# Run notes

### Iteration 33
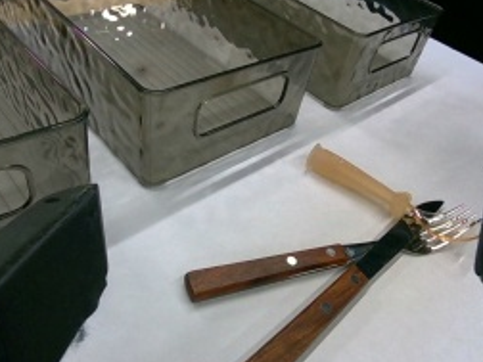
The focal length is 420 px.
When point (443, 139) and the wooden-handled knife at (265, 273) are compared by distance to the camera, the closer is the wooden-handled knife at (265, 273).
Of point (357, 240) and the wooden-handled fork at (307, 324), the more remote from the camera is point (357, 240).
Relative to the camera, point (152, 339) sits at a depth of 20.8 cm.

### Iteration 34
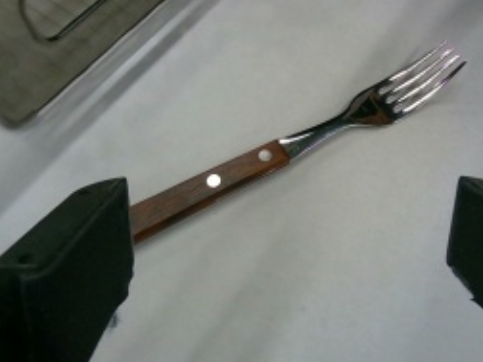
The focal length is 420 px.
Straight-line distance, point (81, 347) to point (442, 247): 16.4 cm.

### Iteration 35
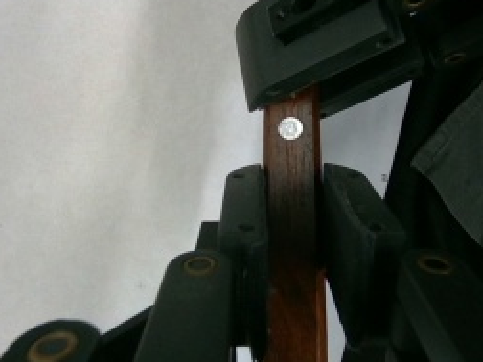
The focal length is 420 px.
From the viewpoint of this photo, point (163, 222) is 16.4 cm away.
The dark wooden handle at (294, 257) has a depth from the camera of 8.8 cm.
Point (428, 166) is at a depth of 22.5 cm.
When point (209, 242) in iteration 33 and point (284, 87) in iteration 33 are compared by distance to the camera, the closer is point (209, 242) in iteration 33.
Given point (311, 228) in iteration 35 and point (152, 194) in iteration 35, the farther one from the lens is point (152, 194) in iteration 35.

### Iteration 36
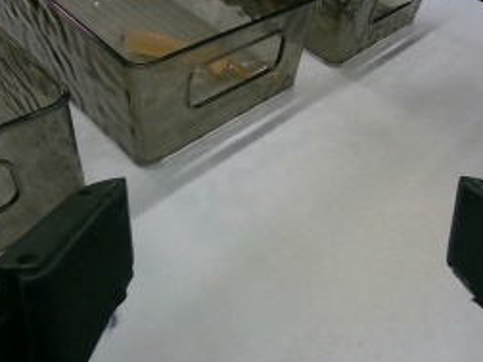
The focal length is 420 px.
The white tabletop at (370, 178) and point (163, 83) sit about 15.0 cm from each other.
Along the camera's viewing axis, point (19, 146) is 18.1 cm out.
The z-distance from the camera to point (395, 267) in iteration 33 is 26.4 cm.
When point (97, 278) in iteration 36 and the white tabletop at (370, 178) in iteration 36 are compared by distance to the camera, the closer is point (97, 278) in iteration 36.
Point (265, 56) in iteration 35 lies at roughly 10.0 cm from the camera.
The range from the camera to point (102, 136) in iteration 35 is 15.8 cm.
